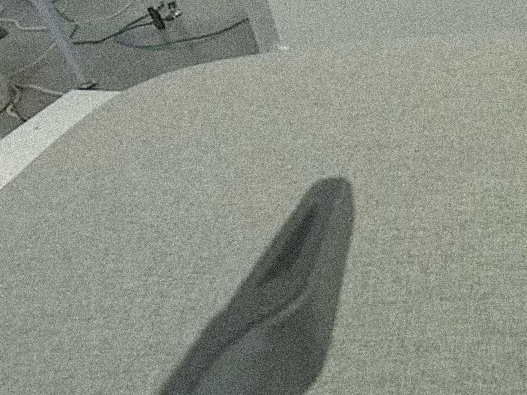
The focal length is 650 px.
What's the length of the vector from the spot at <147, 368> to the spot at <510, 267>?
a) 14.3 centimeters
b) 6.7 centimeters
a) 14.3 centimeters
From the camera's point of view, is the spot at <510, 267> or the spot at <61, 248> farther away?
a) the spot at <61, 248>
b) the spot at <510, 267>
a) the spot at <61, 248>
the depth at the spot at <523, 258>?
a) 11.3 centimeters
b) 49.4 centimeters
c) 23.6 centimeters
c) 23.6 centimeters
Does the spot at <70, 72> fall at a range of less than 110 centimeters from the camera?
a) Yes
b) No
b) No
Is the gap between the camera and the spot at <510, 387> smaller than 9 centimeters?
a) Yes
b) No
b) No
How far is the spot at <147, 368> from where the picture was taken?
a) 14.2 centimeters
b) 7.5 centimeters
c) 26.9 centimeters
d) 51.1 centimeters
c) 26.9 centimeters
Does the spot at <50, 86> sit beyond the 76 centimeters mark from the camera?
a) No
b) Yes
b) Yes
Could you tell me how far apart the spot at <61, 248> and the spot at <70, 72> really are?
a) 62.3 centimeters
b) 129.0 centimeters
b) 129.0 centimeters
